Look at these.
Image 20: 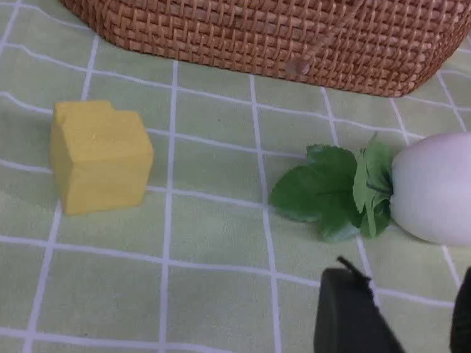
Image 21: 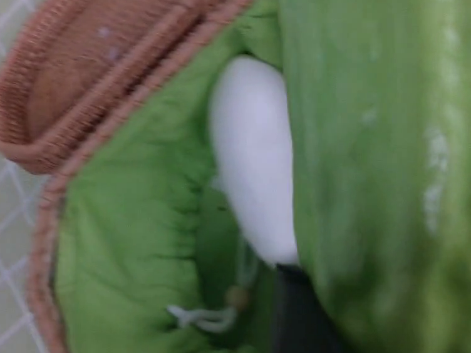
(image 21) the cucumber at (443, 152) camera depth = 0.067 metres.
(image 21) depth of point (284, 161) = 0.269 metres.
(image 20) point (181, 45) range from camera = 0.317 metres.
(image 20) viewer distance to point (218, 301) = 0.232 metres.
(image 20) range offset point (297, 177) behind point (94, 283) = 0.055 metres.
